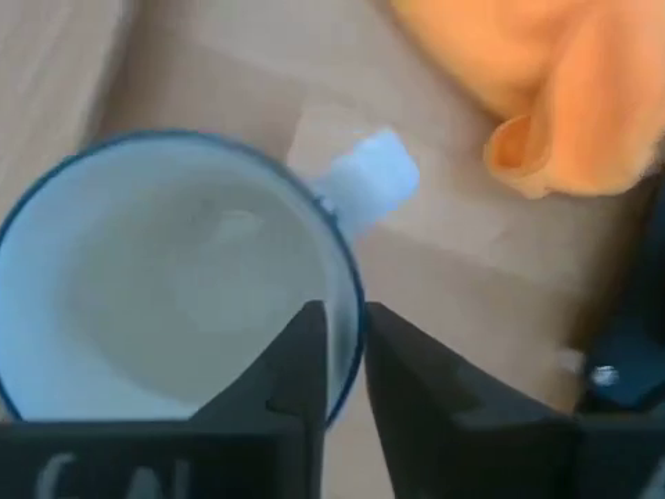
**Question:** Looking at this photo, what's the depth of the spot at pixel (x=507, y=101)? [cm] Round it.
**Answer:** ~21 cm

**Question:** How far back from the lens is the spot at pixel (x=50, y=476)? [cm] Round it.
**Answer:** ~3 cm

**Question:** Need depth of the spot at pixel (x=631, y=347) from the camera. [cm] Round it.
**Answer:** ~22 cm

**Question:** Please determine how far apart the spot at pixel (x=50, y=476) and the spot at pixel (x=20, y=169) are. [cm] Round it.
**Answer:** ~15 cm

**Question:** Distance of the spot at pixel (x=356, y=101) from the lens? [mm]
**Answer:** ~212 mm

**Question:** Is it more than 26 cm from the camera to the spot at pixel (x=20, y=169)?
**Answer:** no

